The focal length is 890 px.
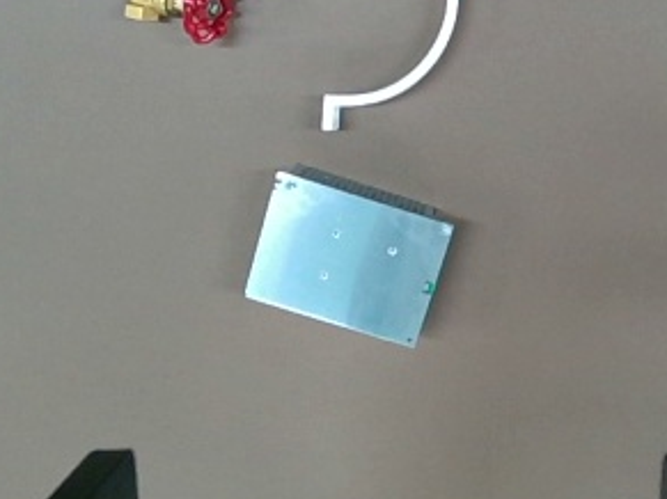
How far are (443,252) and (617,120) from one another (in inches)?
6.27

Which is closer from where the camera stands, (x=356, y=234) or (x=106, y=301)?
(x=356, y=234)

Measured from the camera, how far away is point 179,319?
722 mm

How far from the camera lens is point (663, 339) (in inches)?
26.06

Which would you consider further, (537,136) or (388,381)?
(388,381)

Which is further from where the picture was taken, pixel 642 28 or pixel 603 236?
pixel 603 236

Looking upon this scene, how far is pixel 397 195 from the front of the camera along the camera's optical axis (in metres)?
0.663

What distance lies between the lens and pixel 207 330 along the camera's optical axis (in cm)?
72.1

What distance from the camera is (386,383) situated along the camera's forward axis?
710 mm

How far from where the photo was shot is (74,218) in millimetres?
712

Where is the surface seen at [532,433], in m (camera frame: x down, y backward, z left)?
(0.145, -0.702, -0.159)

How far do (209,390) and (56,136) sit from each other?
22.9cm

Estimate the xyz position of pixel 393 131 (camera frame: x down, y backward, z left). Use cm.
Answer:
(-8.7, -65.0, -4.5)

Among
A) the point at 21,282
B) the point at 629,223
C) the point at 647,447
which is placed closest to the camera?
the point at 629,223

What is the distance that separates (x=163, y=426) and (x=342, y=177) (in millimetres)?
255

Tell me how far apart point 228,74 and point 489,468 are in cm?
36.9

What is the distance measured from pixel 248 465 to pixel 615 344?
0.310 metres

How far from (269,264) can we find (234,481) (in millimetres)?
206

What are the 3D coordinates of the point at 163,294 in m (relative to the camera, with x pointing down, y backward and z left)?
(0.033, -0.718, 0.128)

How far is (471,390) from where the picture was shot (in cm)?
69.9

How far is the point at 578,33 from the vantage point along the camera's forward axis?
1.989 feet

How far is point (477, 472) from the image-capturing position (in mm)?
719

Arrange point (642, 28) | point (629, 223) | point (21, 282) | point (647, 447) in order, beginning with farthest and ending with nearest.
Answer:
point (21, 282), point (647, 447), point (629, 223), point (642, 28)
